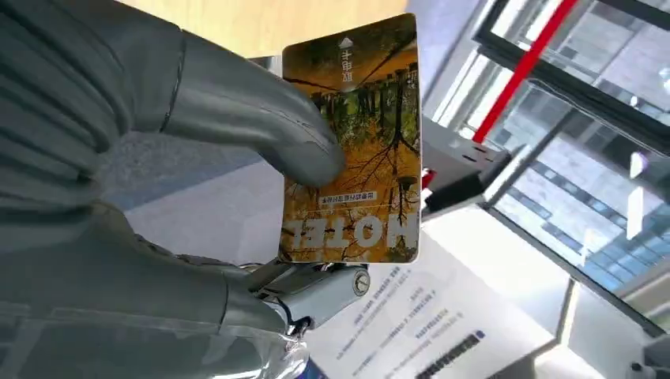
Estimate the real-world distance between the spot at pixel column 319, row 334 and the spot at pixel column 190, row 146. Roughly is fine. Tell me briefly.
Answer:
~3.8 m
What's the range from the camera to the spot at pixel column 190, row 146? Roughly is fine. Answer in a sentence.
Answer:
It's 1.5 m away.
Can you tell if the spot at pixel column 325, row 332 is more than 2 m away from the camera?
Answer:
yes
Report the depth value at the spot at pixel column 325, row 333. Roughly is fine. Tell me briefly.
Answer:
4.5 m.
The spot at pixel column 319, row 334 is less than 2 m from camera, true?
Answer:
no
